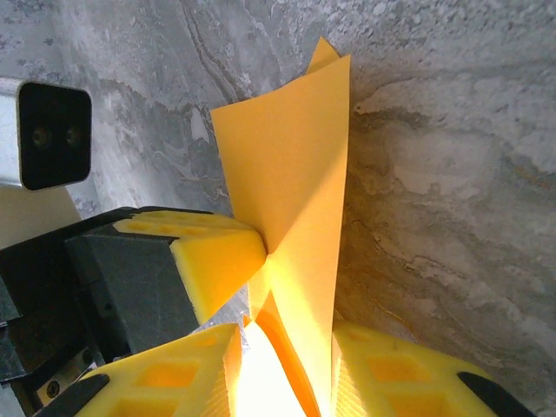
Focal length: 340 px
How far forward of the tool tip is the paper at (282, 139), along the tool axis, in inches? 1.9 in
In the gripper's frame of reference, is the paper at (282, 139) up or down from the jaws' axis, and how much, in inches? 1.7 in up
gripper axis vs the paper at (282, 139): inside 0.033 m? no
